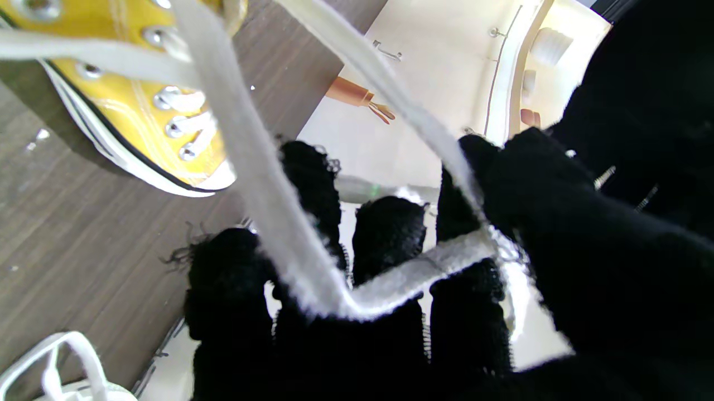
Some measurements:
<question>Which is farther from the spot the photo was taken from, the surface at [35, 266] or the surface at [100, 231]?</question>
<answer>The surface at [100, 231].</answer>
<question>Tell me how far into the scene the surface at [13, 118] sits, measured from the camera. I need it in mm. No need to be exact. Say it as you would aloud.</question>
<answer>One hundred twelve millimetres.</answer>
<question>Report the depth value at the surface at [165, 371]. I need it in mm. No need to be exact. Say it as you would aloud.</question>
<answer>Three hundred forty-eight millimetres.</answer>
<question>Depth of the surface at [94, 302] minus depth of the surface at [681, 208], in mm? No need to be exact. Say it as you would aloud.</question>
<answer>Sixty-two millimetres.</answer>
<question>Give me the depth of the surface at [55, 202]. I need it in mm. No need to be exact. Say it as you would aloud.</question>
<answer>One hundred forty-eight millimetres.</answer>
